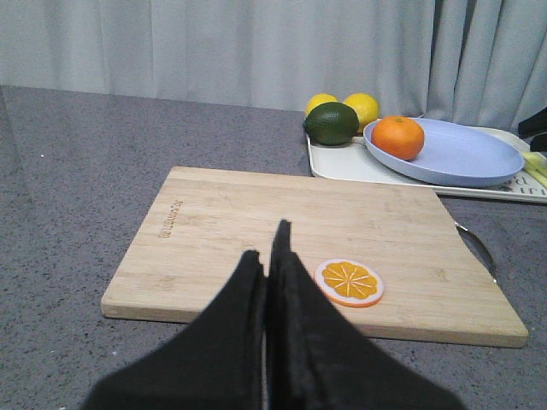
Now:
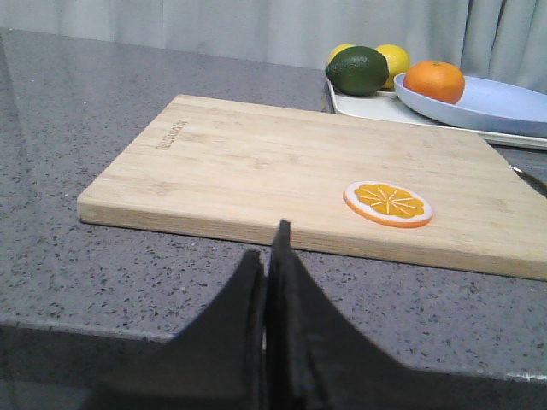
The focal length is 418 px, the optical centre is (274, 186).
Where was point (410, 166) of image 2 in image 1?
[371, 237]
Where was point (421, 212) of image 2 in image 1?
[374, 291]
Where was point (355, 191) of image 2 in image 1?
[323, 272]
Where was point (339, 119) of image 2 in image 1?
[314, 183]
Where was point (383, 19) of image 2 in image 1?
[355, 66]
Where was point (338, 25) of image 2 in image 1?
[315, 72]
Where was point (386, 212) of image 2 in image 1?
[346, 293]
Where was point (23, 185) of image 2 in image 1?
[53, 282]
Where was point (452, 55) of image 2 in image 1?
[419, 94]
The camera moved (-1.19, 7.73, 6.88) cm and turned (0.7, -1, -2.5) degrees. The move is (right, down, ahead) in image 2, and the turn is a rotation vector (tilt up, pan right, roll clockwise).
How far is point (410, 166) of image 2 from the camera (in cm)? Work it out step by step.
In image 1: (371, 237)
Lens distortion: small
Without the rotation = (371, 237) rotated by (-0.7, 1, 2.5) degrees = (376, 247)
Parallax in y = 247 − 166 = 81 px
Pixels from centre = 247 − 186 = 61 px
Depth = (focal length × move down − pixels from centre × move ahead) ÷ parallax = (418 × 7.73 − 61 × 6.88) ÷ 81 = (3231.14 − 419.68) ÷ 81 = 2811.46 ÷ 81 = 34.7 cm
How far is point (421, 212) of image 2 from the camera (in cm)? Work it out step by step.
In image 1: (374, 291)
Lens distortion: small
Without the rotation = (374, 291) rotated by (-0.7, 1, 2.5) degrees = (377, 301)
Parallax in y = 301 − 212 = 89 px
Pixels from centre = 301 − 186 = 115 px
Depth = (focal length × move down − pixels from centre × move ahead) ÷ parallax = (418 × 7.73 − 115 × 6.88) ÷ 89 = (3231.14 − 791.2) ÷ 89 = 2439.94 ÷ 89 = 27.4 cm
